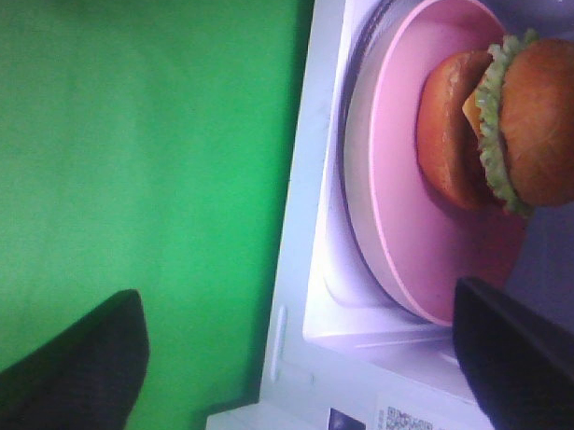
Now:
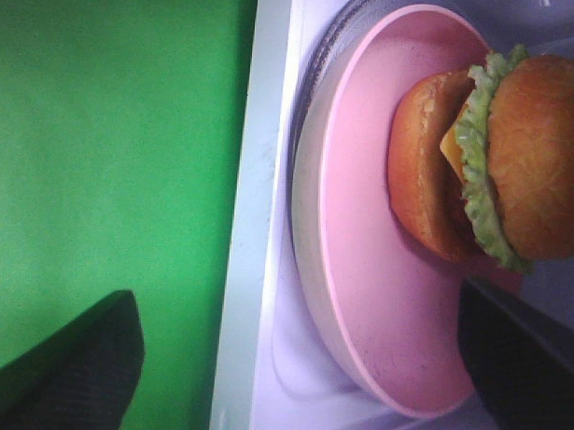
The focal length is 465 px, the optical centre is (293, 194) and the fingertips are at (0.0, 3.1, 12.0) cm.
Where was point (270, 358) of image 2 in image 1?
[320, 269]
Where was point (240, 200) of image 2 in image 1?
[299, 146]
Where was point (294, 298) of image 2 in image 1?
[340, 224]
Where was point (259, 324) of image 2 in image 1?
[314, 240]
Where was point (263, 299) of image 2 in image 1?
[317, 222]
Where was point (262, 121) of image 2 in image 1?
[319, 84]
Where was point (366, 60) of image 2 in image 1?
[405, 38]
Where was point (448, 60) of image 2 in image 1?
[471, 40]
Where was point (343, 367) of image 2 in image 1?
[381, 283]
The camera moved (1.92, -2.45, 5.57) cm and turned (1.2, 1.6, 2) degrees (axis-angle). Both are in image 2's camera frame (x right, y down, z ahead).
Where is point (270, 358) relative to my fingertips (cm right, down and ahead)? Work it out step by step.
In image 1: (320, 269)
Lens distortion: small
Without the rotation = (320, 269) rotated by (-1.2, -1.6, -2) degrees = (310, 278)
Shift in y = 278 - 358 = -80 px
Pixels from centre = 278 - 194 = 84 px
Depth = (focal length * move down - pixels from centre * move ahead) / shift = (465 * (-2.45) - 84 * 5.57) / (-80) = (-1139.25 - 467.88) / (-80) = -1607.13 / (-80) = 20.1 cm
Right of the camera = (x - centre x) * depth / focal length = (270 - 293) * 20.1 / 465 = -1.0 cm
Down from the camera = (y - centre y) * depth / focal length = (358 - 194) * 20.1 / 465 = 7.1 cm
From the fingertips = (right, down, depth) - fingertips = (-1.0, 7.1, 20.1) - (0.0, 3.1, 12.0) = (-1.0, 4.0, 8.1) cm
Would closing now pinch that exact spot? no
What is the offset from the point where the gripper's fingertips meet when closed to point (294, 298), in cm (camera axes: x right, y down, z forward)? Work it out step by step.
In image 1: (340, 224)
Lens distortion: small
Without the rotation = (340, 224) rotated by (-1.2, -1.6, -2) degrees = (328, 232)
Shift in y = 232 - 298 = -66 px
Pixels from centre = 232 - 194 = 38 px
Depth = (focal length * move down - pixels from centre * move ahead) / shift = (465 * (-2.45) - 38 * 5.57) / (-66) = (-1139.25 - 211.66) / (-66) = -1350.91 / (-66) = 20.5 cm
Right of the camera = (x - centre x) * depth / focal length = (294 - 293) * 20.5 / 465 = 0.0 cm
Down from the camera = (y - centre y) * depth / focal length = (298 - 194) * 20.5 / 465 = 4.6 cm
From the fingertips = (right, down, depth) - fingertips = (0.0, 4.6, 20.5) - (0.0, 3.1, 12.0) = (0.0, 1.5, 8.5) cm
Would closing now pinch that exact spot? no
